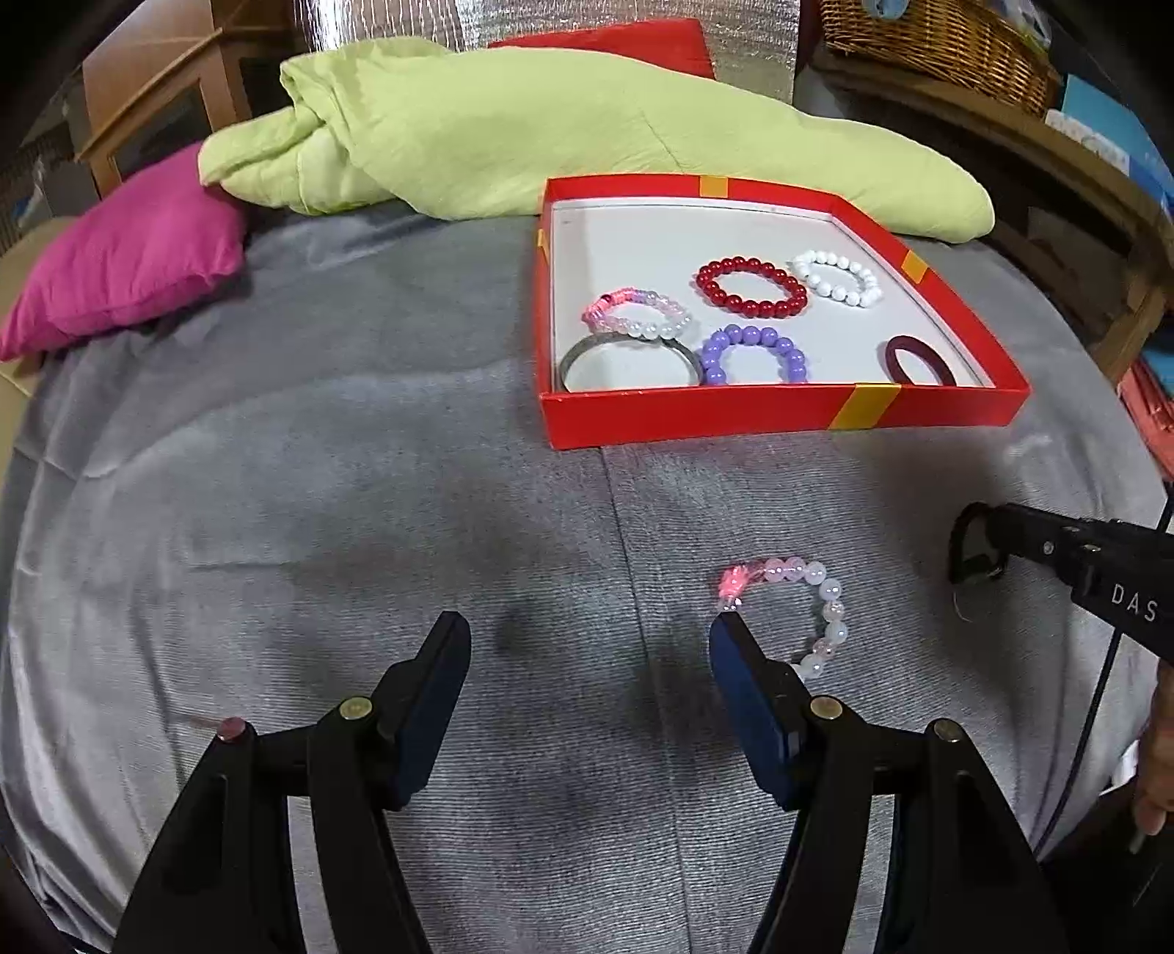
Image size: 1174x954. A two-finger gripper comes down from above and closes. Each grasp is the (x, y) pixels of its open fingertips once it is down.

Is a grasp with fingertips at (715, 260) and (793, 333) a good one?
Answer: Yes

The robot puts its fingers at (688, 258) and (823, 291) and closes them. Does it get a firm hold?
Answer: No

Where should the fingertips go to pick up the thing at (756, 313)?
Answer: [[679, 276], [825, 314]]

